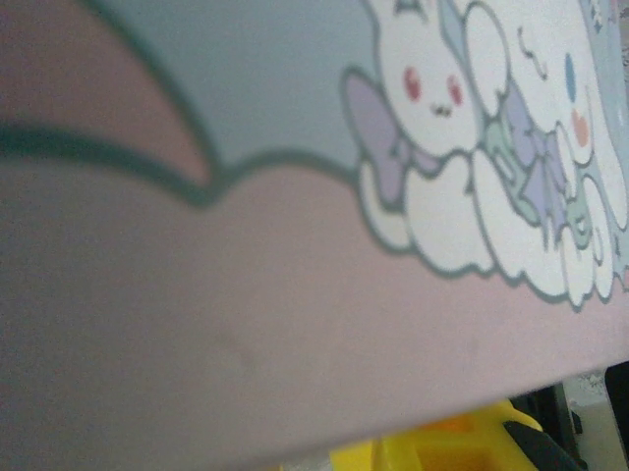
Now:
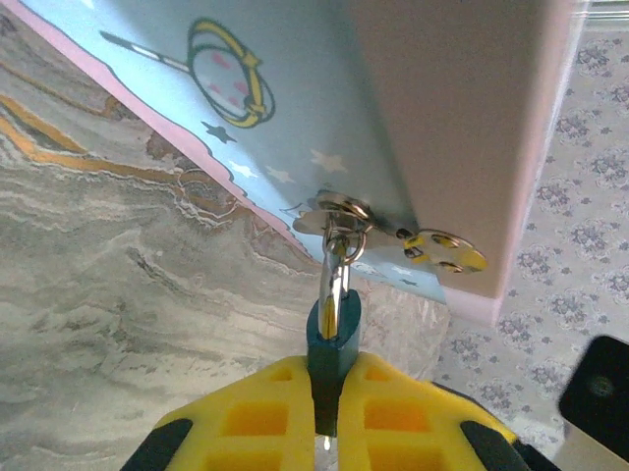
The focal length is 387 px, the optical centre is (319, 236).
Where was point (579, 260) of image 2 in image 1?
out of view
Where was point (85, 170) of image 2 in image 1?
out of view
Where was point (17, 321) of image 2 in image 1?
out of view
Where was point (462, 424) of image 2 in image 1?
on the gripper
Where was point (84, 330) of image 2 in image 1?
out of view
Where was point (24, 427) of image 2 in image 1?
out of view
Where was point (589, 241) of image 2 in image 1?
out of view
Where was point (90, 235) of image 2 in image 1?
out of view
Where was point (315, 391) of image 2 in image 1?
on the gripper
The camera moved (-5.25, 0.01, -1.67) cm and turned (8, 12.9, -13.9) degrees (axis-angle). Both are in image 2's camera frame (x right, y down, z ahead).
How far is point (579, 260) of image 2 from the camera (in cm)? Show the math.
In image 1: out of view, so can't triangulate
Depth by eye ≈ 60.8 cm
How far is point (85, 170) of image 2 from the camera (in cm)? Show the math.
In image 1: out of view, so can't triangulate
Depth by eye ≈ 7.5 cm
